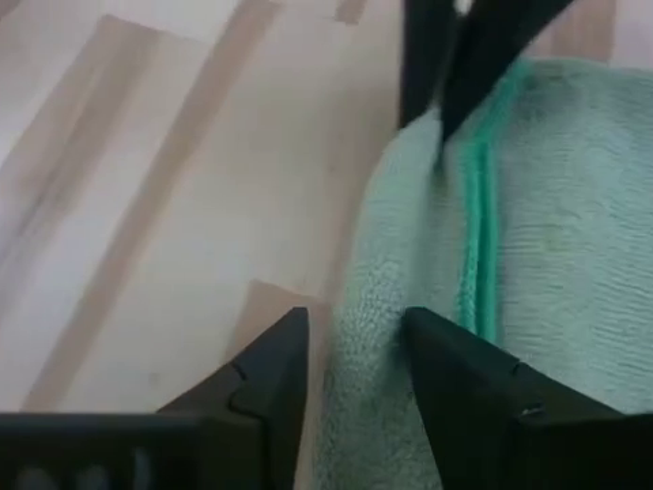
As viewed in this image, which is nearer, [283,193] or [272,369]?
[272,369]

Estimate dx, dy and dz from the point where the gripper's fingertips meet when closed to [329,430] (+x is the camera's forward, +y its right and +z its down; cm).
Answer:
(0.1, -0.7, 2.7)

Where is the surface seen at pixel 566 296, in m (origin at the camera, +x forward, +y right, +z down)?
(0.126, 0.068, 0.015)

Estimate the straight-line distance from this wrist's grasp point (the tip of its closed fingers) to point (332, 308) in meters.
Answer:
0.015

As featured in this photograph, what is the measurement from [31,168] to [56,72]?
0.037 metres

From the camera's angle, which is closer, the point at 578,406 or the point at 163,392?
the point at 578,406

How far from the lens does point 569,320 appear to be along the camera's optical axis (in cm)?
12.4

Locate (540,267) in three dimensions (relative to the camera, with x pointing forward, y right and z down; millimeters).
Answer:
(129, 62, 7)

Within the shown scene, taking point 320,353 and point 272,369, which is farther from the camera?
point 320,353

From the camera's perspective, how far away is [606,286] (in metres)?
0.129

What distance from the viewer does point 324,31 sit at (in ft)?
0.519

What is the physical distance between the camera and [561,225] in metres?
0.134

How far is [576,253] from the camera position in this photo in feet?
0.430

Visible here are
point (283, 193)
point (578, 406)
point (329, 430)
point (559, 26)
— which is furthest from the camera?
point (559, 26)

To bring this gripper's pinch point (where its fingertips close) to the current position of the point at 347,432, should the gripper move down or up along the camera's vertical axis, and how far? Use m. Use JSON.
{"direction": "down", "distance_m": 0.027}

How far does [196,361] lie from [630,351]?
11.9 cm

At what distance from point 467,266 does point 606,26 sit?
11.6cm

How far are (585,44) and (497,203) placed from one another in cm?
7.9

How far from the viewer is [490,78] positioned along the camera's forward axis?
12.3 cm

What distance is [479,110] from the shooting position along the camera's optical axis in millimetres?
145

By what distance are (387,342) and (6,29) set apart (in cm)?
16.7

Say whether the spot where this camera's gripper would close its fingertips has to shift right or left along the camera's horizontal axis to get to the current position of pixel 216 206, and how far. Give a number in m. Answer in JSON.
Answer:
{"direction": "left", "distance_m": 0.041}

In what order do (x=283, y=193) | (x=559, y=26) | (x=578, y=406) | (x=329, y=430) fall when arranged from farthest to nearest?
(x=559, y=26), (x=283, y=193), (x=329, y=430), (x=578, y=406)

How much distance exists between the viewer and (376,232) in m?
0.125

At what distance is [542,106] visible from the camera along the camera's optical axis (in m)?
0.149

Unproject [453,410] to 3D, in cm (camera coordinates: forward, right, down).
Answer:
(8.0, 2.3, 3.0)

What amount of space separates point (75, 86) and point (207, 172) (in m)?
0.056
